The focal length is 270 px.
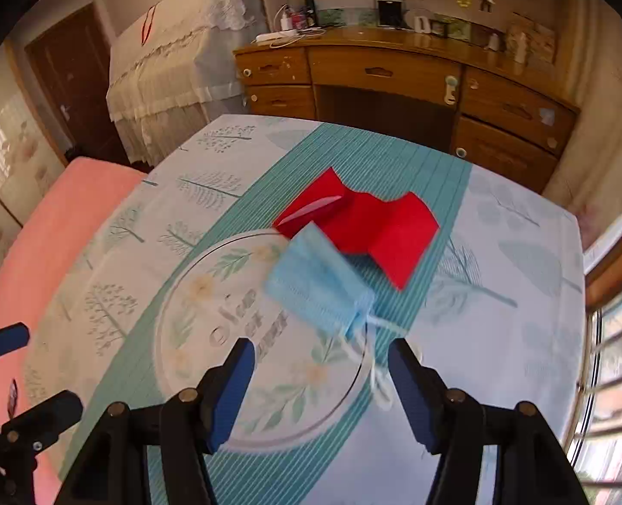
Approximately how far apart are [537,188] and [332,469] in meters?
0.89

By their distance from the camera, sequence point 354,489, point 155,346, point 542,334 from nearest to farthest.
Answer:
point 354,489, point 542,334, point 155,346

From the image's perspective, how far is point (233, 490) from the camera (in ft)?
0.43

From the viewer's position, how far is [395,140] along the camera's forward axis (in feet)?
1.09

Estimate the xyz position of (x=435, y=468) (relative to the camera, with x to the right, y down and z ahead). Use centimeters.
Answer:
(8.7, 15.0, 12.2)

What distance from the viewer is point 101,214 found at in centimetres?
61.9

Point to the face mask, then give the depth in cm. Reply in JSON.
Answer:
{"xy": [318, 285], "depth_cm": 19.8}

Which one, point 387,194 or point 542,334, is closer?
point 542,334

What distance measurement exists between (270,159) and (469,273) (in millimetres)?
279

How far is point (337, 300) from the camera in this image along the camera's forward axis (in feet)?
0.62

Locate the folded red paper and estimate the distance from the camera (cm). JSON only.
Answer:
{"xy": [376, 229], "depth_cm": 21.6}

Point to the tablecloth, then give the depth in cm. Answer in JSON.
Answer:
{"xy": [493, 365], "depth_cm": 15.6}

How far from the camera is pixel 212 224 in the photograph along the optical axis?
28.7 centimetres

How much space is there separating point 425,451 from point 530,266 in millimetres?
199

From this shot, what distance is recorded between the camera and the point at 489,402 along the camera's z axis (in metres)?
0.14

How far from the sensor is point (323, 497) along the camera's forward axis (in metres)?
0.12

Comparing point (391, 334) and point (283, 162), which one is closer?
point (391, 334)

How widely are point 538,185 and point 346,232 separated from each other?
769 millimetres

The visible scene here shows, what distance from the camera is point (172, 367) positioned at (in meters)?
0.20

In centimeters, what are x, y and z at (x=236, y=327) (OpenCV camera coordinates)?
(-6.4, 6.3, 21.1)
